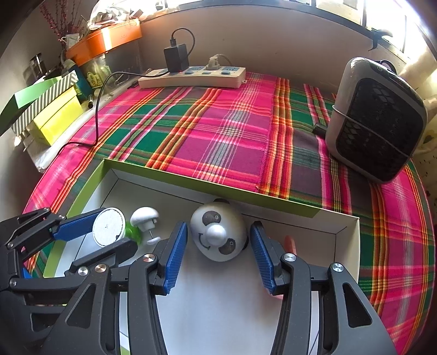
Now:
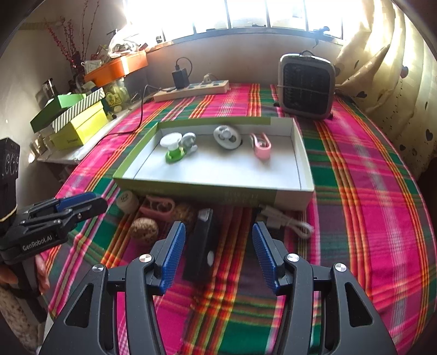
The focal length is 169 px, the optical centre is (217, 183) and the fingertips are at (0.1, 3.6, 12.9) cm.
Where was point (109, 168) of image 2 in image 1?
[58, 212]
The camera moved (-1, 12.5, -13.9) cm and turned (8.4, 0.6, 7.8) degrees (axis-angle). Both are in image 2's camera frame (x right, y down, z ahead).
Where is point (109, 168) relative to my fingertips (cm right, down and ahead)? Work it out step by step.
In image 1: (58, 212)
Lens distortion: too large to triangulate
Estimated depth ≈ 27.8 cm
Right of the camera ≈ -20.8 cm
Down from the camera ≈ -2.9 cm
Offset = (right, down, depth) − fingertips = (-20.8, -2.9, 27.8) − (0.1, 3.6, 12.9) = (-20.9, -6.5, 14.9) cm
Would the fingertips close on that exact spot? no
